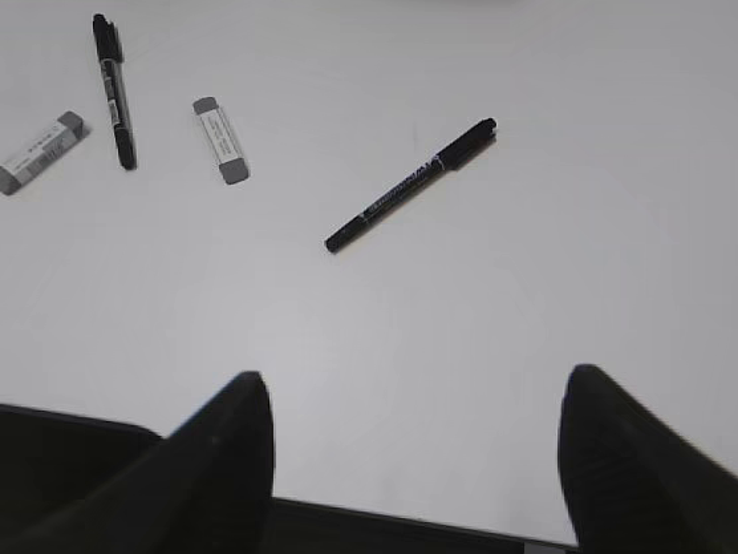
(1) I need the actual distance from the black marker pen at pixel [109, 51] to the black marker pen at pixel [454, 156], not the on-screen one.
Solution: 24.9 cm.
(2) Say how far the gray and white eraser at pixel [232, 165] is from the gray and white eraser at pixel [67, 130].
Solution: 10.9 cm.
